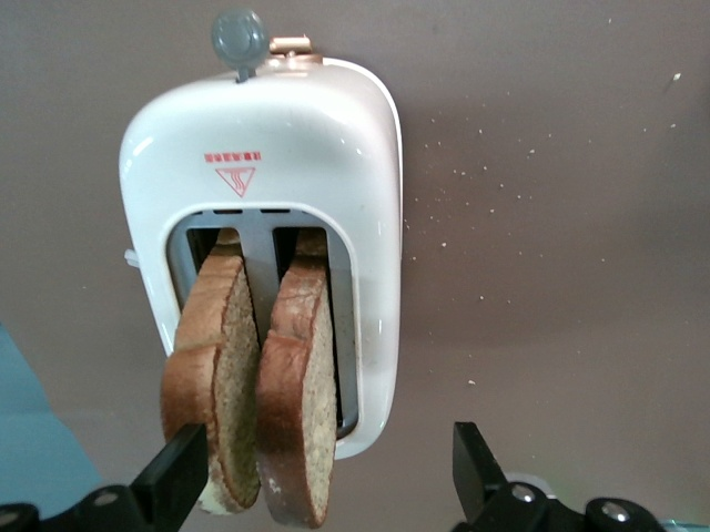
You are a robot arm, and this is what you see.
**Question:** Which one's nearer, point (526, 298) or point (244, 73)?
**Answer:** point (244, 73)

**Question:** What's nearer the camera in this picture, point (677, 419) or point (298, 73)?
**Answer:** point (298, 73)

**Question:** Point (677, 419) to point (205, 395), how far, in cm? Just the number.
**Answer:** 49

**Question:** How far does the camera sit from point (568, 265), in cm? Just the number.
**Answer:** 37

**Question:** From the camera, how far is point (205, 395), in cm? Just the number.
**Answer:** 15

